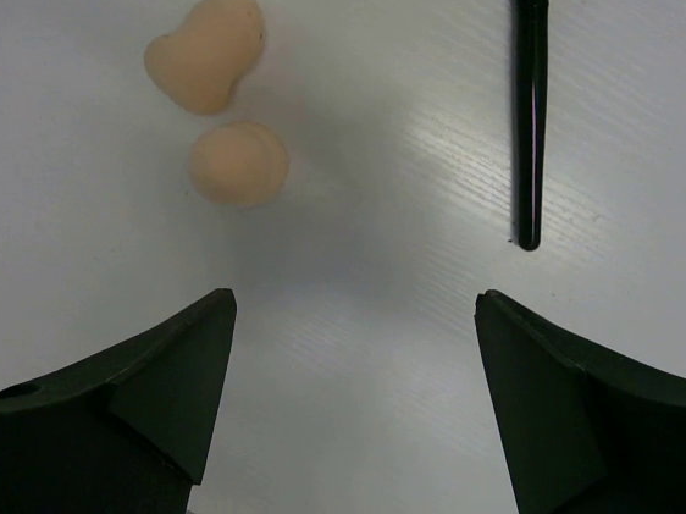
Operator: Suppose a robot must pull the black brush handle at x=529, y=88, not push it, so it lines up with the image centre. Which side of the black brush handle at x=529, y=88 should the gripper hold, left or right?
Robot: left
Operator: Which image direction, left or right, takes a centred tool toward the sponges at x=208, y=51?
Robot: left
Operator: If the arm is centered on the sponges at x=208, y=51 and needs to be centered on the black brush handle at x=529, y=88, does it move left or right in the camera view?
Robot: right
